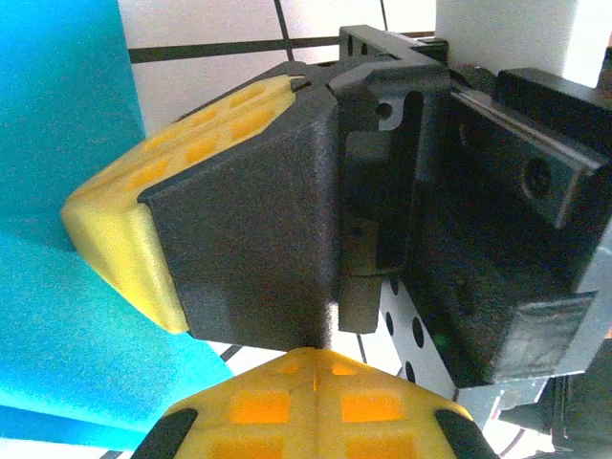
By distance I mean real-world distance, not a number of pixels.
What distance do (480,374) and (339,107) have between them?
52 millimetres

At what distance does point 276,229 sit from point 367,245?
2.2 cm

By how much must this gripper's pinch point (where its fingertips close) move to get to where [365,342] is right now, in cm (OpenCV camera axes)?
(3.3, 2.7, 11.6)

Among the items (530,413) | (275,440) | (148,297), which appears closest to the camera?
(275,440)

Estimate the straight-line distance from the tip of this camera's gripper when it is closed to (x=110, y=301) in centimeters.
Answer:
5.7

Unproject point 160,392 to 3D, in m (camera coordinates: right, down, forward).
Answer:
(-0.044, 0.049, 0.114)

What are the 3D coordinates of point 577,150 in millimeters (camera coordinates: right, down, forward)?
(35, -10, 48)

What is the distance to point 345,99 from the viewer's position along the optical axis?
0.07m

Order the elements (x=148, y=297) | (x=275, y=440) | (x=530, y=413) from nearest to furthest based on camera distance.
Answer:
1. (x=275, y=440)
2. (x=148, y=297)
3. (x=530, y=413)

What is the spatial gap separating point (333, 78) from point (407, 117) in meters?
0.02

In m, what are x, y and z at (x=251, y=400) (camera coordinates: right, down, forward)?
(-0.010, 0.032, 0.072)

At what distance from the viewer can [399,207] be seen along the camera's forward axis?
8.0cm

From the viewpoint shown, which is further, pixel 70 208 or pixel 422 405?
pixel 70 208

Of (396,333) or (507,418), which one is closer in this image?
(396,333)

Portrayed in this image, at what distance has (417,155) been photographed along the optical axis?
0.232ft

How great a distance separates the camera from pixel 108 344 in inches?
4.04

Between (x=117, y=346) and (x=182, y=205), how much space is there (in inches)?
2.40

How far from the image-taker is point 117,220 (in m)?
0.07

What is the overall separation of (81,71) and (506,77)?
9.9cm

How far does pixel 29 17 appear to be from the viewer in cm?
8.8

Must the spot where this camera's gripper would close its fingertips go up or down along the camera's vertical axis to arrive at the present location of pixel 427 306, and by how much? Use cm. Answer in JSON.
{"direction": "up", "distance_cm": 1.9}

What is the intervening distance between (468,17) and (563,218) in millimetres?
58

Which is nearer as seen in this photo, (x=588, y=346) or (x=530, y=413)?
(x=588, y=346)

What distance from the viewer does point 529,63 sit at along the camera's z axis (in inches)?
2.66

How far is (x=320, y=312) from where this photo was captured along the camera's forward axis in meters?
0.08

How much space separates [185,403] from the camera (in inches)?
2.62

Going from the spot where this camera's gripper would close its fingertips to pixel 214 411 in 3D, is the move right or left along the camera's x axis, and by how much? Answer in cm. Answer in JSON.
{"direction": "left", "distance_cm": 1.7}
